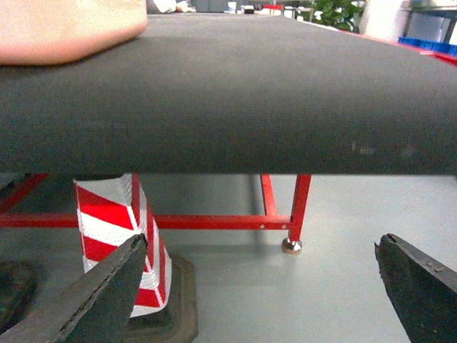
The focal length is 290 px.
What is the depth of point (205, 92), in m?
0.20
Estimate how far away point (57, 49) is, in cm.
21.9
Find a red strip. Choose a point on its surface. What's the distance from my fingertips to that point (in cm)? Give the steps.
Where the fingertips would meet: pixel (258, 242), depth ≈ 10.1 cm
Red strip: pixel (111, 212), depth ≈ 56.9 cm
Ahead = object depth − fingertip depth = 56.9 − 10.1 = 46.8 cm
Right of the fingertips ≈ -25.1 cm
Down from the fingertips ≈ 4.6 cm
Distance = √(ahead² + right² + down²) = √(46.8² + (-25.1)² + 4.6²) = 53.3 cm
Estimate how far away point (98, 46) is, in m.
0.27
